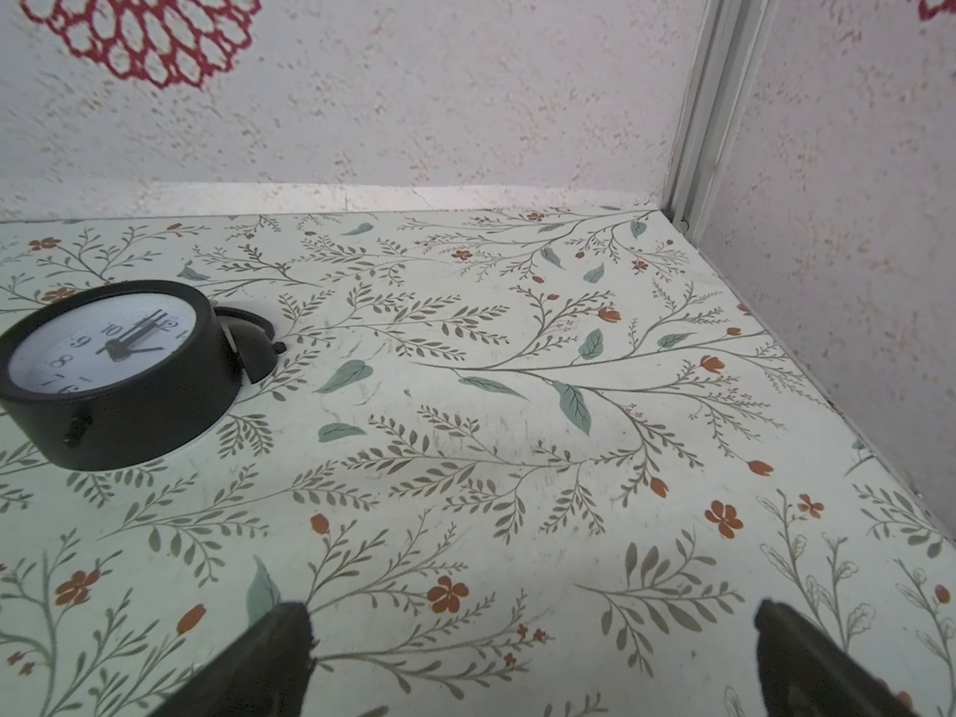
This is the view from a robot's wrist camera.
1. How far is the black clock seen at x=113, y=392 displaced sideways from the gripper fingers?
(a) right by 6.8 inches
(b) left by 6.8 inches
b
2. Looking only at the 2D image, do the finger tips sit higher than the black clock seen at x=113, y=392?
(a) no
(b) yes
a
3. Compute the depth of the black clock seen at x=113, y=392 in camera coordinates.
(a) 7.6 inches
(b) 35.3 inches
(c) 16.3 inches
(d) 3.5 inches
a
